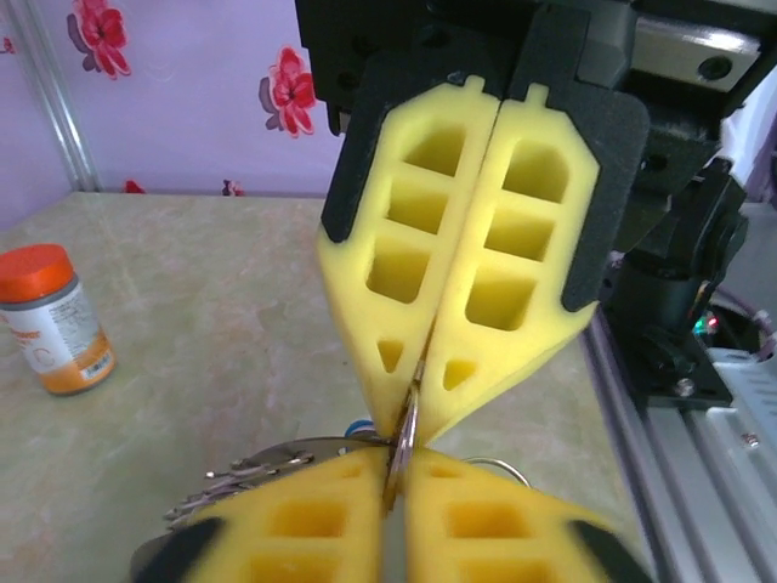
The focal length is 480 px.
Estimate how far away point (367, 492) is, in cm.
7.1
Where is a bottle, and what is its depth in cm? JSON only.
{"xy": [46, 312], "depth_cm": 33.1}
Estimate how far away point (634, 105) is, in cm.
8.3
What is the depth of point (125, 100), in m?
0.707
